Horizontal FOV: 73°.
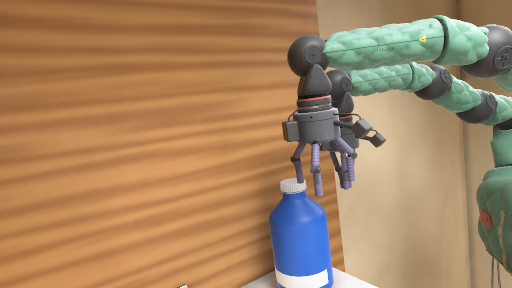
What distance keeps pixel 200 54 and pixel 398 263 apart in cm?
146.1

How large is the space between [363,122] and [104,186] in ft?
2.035

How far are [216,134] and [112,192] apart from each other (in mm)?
319

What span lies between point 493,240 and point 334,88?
71.6 centimetres

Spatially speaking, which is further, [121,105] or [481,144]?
[481,144]

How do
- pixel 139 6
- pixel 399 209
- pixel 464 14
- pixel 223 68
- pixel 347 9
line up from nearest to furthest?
pixel 139 6 < pixel 223 68 < pixel 347 9 < pixel 399 209 < pixel 464 14

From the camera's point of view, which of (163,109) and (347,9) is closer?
(163,109)

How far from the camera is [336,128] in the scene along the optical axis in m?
0.617

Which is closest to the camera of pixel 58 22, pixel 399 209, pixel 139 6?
pixel 58 22

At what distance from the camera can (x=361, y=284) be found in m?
1.002

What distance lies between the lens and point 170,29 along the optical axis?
0.912 metres

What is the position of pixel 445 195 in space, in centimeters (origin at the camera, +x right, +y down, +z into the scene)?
(109.2, 29.7, 199.4)

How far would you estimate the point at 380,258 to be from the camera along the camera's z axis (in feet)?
5.479

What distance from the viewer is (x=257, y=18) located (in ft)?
3.494

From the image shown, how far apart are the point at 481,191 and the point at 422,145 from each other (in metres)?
0.767

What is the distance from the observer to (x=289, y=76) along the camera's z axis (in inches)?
45.14

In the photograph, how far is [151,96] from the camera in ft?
2.923

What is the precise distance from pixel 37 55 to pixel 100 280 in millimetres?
539

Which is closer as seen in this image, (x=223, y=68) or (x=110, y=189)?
(x=110, y=189)

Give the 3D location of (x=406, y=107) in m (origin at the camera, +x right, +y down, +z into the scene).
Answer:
(0.756, -0.183, 1.737)

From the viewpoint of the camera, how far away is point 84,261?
2.684ft

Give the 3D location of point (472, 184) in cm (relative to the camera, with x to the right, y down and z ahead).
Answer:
(131.0, 24.5, 209.4)

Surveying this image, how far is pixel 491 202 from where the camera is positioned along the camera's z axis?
40.27 inches
